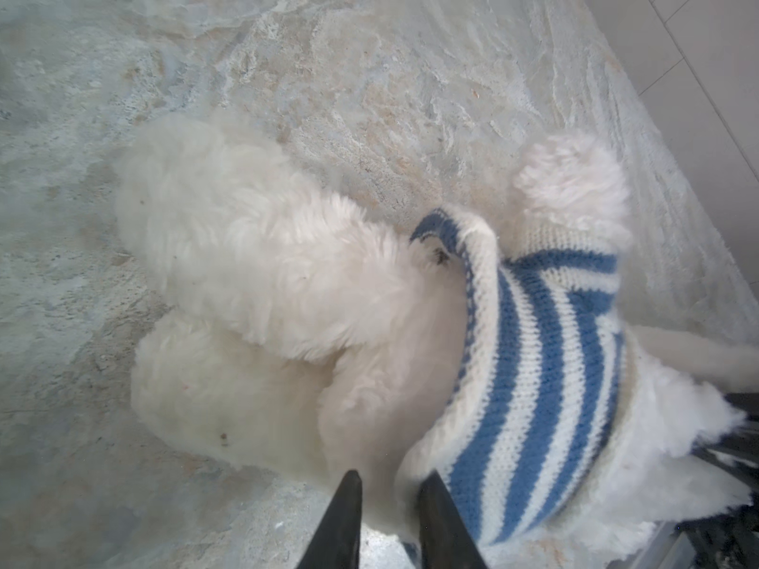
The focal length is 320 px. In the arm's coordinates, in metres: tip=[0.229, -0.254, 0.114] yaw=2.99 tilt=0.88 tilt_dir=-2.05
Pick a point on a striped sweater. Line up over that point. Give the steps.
Striped sweater: at (514, 441)
Spot straight below the gripper: (386, 487)
Error right in the image ≈ 0.032 m
Error up in the image ≈ 0.012 m
Image right, in the arm's axes = (cos(yaw), sin(yaw)) = (cos(2.99), sin(2.99)) = (-0.989, 0.151)
Image up, in the arm's axes = (-sin(yaw), cos(yaw)) = (-0.151, -0.989)
Move = error right · image right + error up · image up = 0.032 · (-0.989, 0.151) + 0.012 · (-0.151, -0.989) = (-0.033, -0.007) m
New position = tip + move = (0.229, -0.254) + (-0.033, -0.007) = (0.196, -0.261) m
Length of the move = √((-0.033)² + (-0.007)²) = 0.034 m
Lined up before the move (within 0.02 m)? 0.034 ≥ 0.02, so no
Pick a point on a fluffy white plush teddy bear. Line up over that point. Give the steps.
Fluffy white plush teddy bear: at (349, 344)
Spot straight below the gripper: (386, 487)
Error right in the image ≈ -0.011 m
Error up in the image ≈ 0.041 m
Image right, in the arm's axes = (cos(yaw), sin(yaw)) = (cos(2.99), sin(2.99)) = (-0.989, 0.151)
Image up, in the arm's axes = (-sin(yaw), cos(yaw)) = (-0.151, -0.989)
Move = error right · image right + error up · image up = -0.011 · (-0.989, 0.151) + 0.041 · (-0.151, -0.989) = (0.005, -0.042) m
New position = tip + move = (0.229, -0.254) + (0.005, -0.042) = (0.234, -0.296) m
Length of the move = √(0.005² + (-0.042)²) = 0.042 m
Lined up before the move (within 0.02 m)? 0.042 ≥ 0.02, so no
